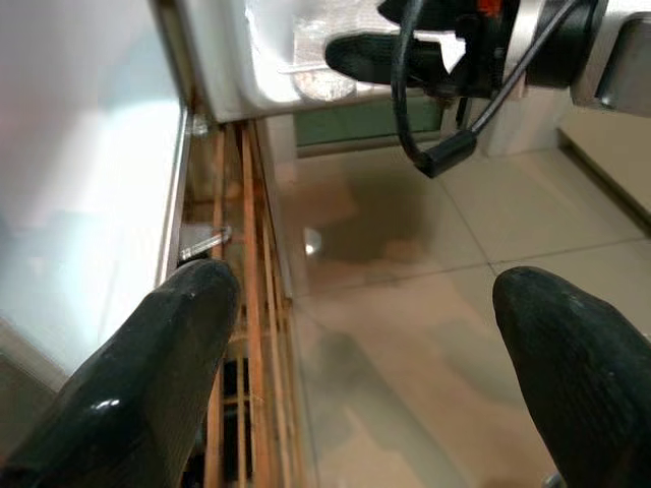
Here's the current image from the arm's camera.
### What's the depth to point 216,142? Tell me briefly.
20.5in.

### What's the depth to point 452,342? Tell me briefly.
37.5in.

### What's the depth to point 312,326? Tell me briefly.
38.9in.

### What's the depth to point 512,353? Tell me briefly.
3.5in.

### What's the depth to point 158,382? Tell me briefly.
2.5in.

